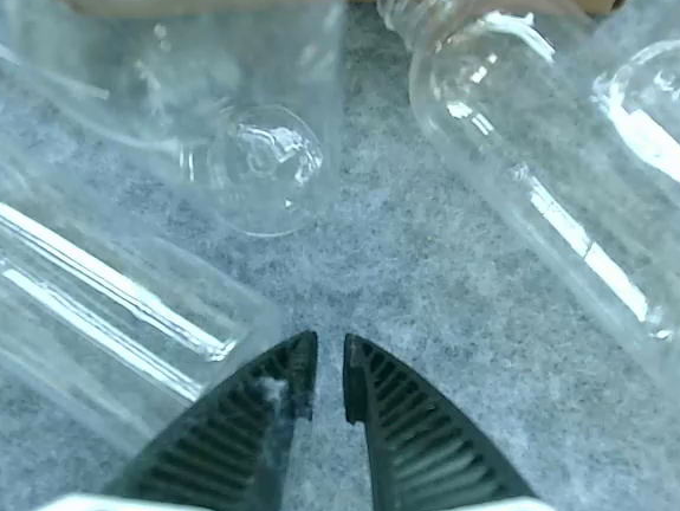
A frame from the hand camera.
### how far away is the spot at [105, 94] from the camera in this shot
[1] 150 millimetres
[2] 292 millimetres
1

### the spot at [577, 50] or the spot at [427, 401] nearer to camera
[1] the spot at [427, 401]
[2] the spot at [577, 50]
1

### dist the spot at [577, 50] to the spot at [503, 345]?
[1] 135 millimetres
[2] 82 millimetres
[3] 221 millimetres
2

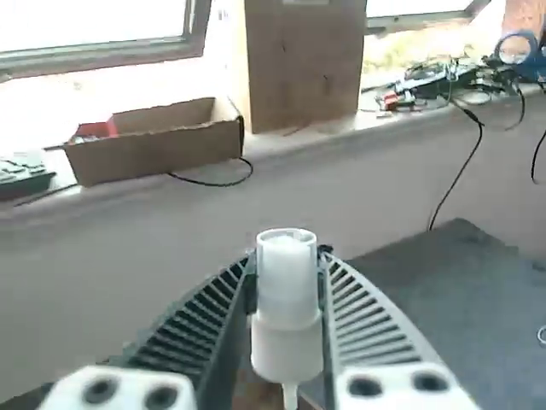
### how far away is the spot at [540, 114] from the camera in this shot
[1] 802 millimetres
[2] 3477 millimetres
[3] 1669 millimetres
1

### the spot at [293, 292] or the spot at [184, 211] nearer to camera
[1] the spot at [293, 292]
[2] the spot at [184, 211]
1

### dist the spot at [293, 292] to the spot at [234, 89]?
[1] 482 millimetres
[2] 891 millimetres
[3] 260 millimetres
1

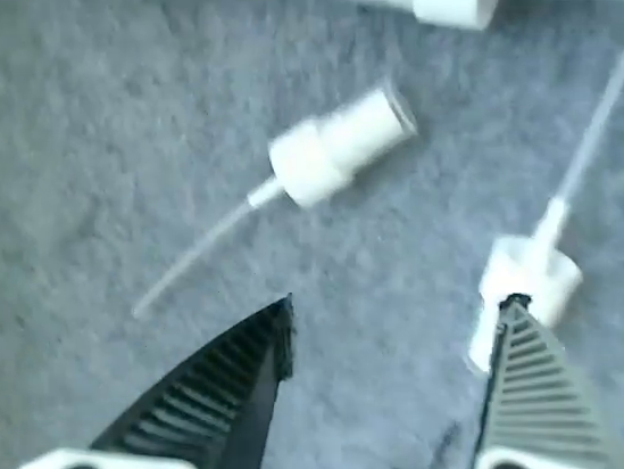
### how far away is the spot at [472, 273] from the camera in this shot
[1] 165 millimetres
[2] 77 millimetres
1

### the spot at [99, 309] or the spot at [574, 44] nearer to camera
[1] the spot at [99, 309]
[2] the spot at [574, 44]
2

### dist the spot at [608, 188] to the spot at [38, 359]?
[1] 162 millimetres
[2] 256 millimetres
2

